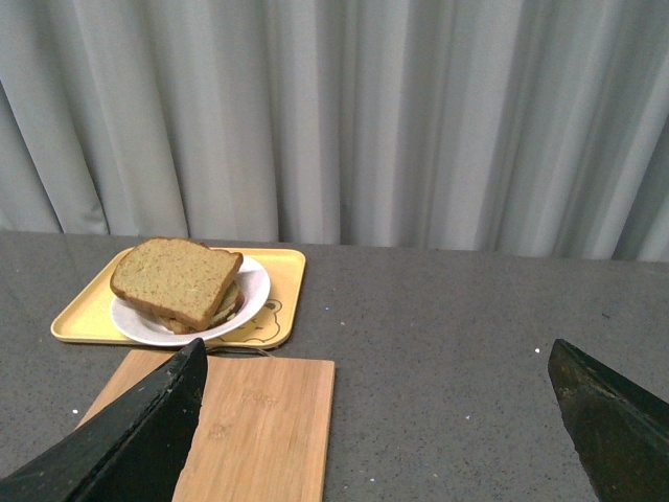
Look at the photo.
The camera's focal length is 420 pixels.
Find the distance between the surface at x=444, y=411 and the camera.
0.43m
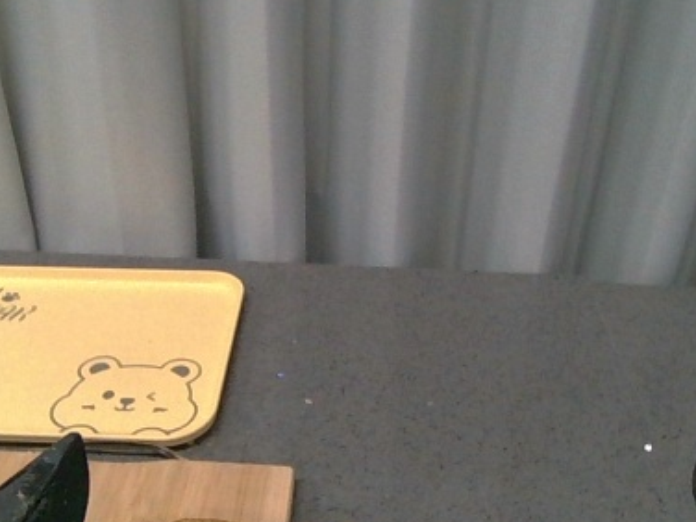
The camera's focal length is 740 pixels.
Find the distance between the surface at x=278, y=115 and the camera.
0.67m
